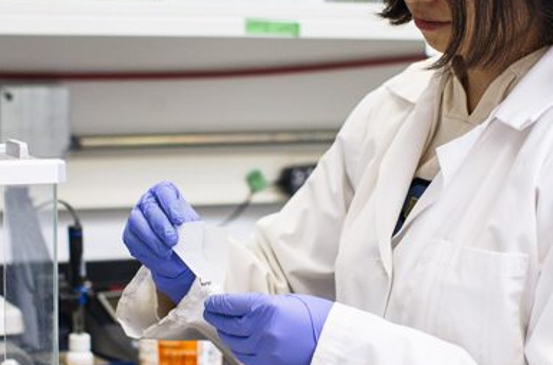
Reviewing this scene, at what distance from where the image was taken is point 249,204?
215cm

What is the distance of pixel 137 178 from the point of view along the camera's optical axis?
206cm

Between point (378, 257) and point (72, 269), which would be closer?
point (378, 257)

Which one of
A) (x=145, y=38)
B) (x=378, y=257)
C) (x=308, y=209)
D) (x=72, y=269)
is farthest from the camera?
(x=145, y=38)

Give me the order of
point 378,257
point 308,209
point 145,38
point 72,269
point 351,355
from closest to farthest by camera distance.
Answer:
point 351,355, point 378,257, point 308,209, point 72,269, point 145,38

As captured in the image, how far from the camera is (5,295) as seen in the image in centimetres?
113

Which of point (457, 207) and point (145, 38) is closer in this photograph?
point (457, 207)

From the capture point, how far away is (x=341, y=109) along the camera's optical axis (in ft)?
7.32

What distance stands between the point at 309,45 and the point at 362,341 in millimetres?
1232

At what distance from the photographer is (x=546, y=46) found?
45.7 inches

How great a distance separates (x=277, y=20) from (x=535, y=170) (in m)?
0.81

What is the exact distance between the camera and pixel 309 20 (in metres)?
1.80

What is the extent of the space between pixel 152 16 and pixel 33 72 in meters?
0.38

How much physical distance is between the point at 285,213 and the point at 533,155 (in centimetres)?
47

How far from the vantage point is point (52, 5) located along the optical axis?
1677 millimetres

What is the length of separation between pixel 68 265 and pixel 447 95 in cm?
74

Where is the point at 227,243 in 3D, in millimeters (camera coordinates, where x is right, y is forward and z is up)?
(-61, 1314, -76)

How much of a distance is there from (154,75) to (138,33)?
353 mm

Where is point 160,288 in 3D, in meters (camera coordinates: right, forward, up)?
(-0.15, 1.32, -0.13)

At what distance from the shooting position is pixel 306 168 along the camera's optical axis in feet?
7.09

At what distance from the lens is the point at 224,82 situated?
2128mm

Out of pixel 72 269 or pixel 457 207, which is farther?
pixel 72 269

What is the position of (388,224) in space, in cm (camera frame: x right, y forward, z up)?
(13, 120, -5)
